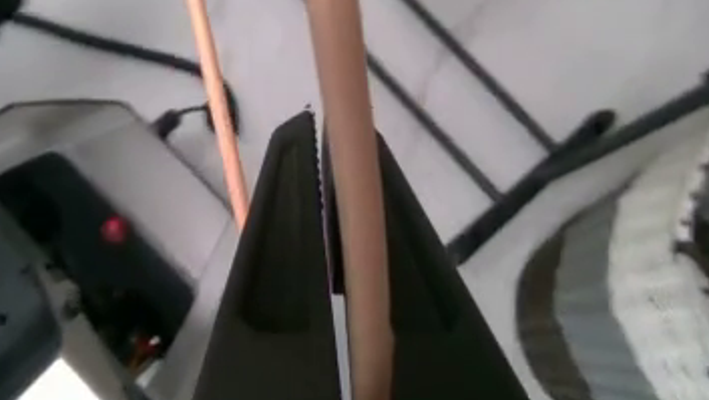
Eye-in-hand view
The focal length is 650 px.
how far the spot at [651, 316] from the spot at [683, 11]
Report lengths in centimeters. Round it. Use a full sentence.
Measured point to point, the spot at [651, 316] and the spot at [683, 11] are 80 cm apart.

Distance of the spot at [651, 316] from the lens in centimeters? Round it. Use a full sentence.
From the viewpoint of this photo, the spot at [651, 316] is 76 cm away.

Depth of the spot at [187, 75] from the viewer in centimeters? Round it. Use a full sentence.
From the viewpoint of this photo, the spot at [187, 75] is 110 cm away.

Farther one, the spot at [185, 346] or the spot at [683, 11]? Use a full sentence.
Between the spot at [185, 346] and the spot at [683, 11], the object deeper in the scene is the spot at [683, 11].

